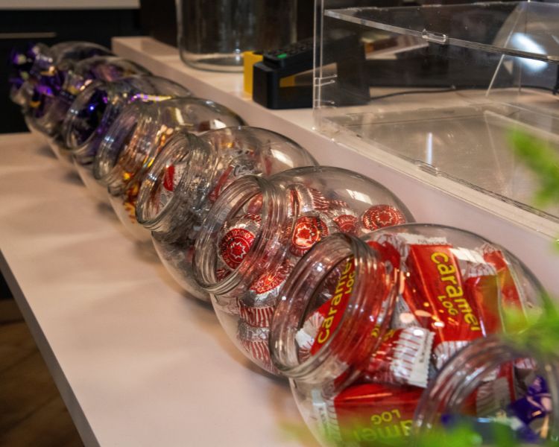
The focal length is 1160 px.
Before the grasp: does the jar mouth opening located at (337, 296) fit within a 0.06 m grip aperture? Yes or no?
no

